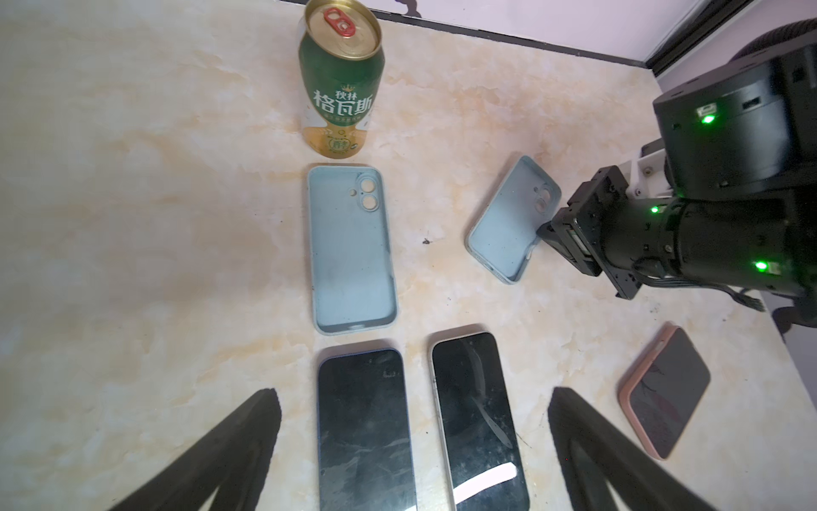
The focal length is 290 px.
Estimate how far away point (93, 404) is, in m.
0.187
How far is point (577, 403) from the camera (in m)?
0.086
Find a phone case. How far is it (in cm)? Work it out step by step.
Pixel: (350, 252)
Edge pixels: (348, 166), (356, 330)
Size in pixels = √((356 - 348)² + (330 - 166)²) = 164 px
Physical size ≈ 15.1 cm
Depth = focal length × physical size / size in pixels = 290 × 15.1 / 164 = 26.7 cm
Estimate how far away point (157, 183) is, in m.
0.237
